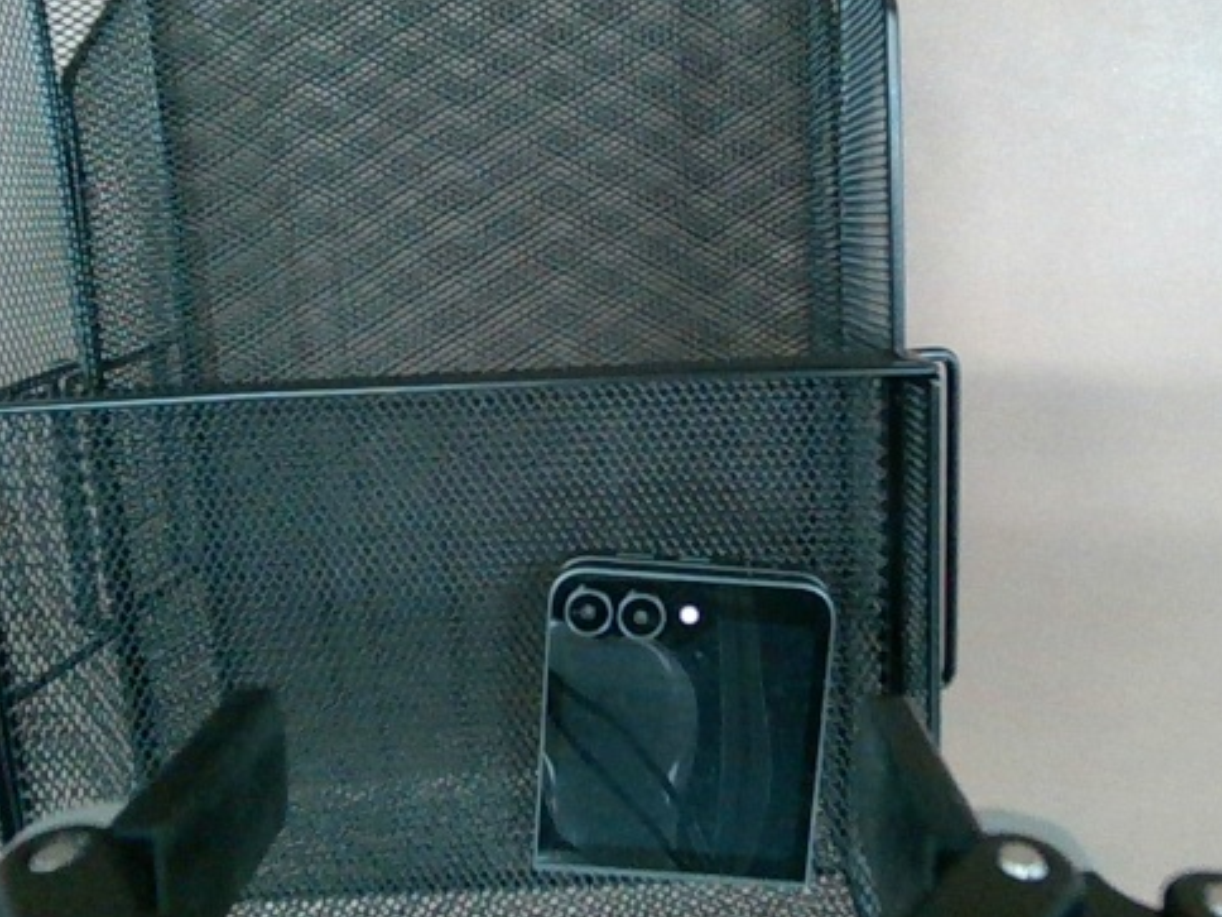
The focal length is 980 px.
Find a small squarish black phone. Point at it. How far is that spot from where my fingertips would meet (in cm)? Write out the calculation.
Where the fingertips would meet: at (580, 718), depth ≈ 16.4 cm
Small squarish black phone: at (685, 668), depth ≈ 24.4 cm
Forward = object depth - fingertip depth = 24.4 - 16.4 = 8.0 cm
Right of the fingertips ≈ 2.1 cm
Down from the fingertips ≈ 1.6 cm
Straight-line distance = √(forward² + right² + down²) = √(8.0² + 2.1² + 1.6²) = 8.4 cm
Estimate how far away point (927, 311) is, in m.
0.370
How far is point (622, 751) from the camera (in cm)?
24.6
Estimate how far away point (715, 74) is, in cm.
35.6
